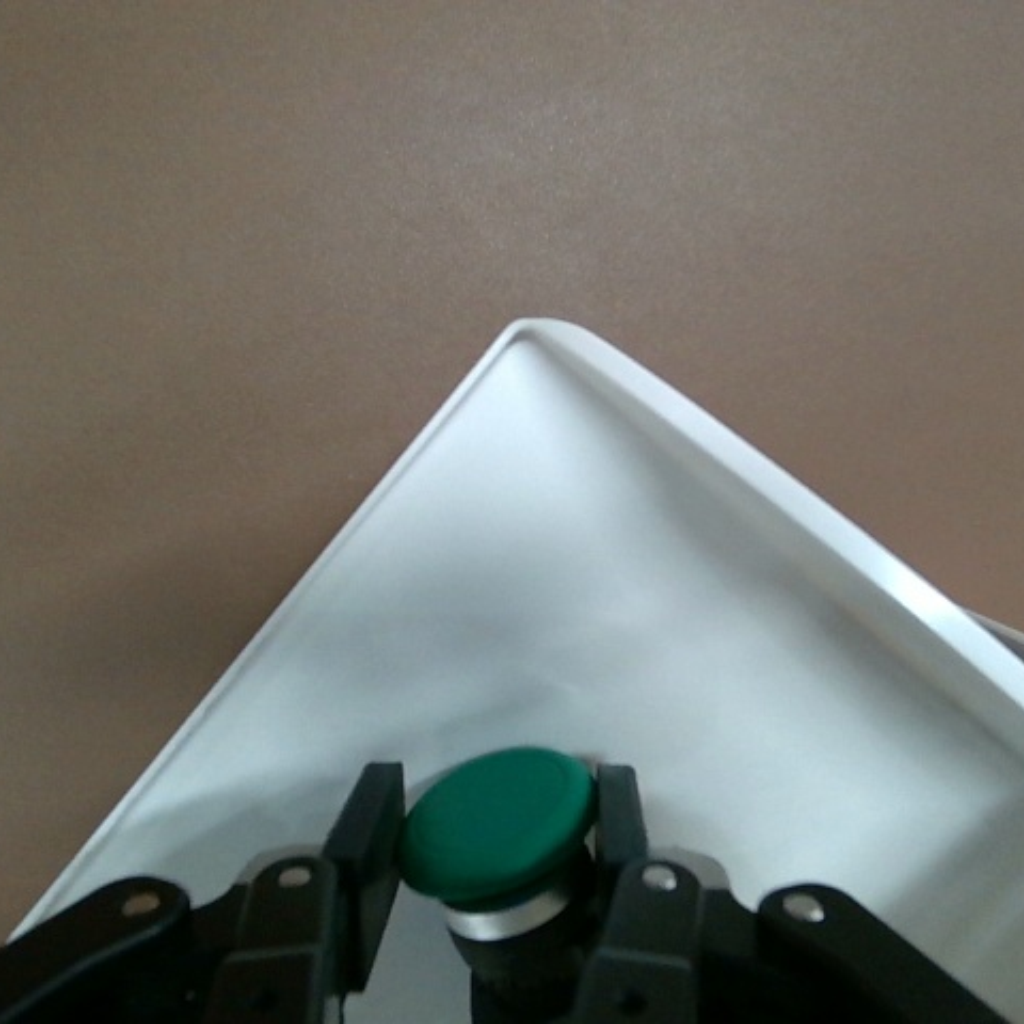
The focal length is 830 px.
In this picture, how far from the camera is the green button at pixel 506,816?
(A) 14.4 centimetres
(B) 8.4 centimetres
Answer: (A) 14.4 centimetres
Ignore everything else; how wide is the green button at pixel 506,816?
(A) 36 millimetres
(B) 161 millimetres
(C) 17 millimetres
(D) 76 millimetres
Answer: (A) 36 millimetres
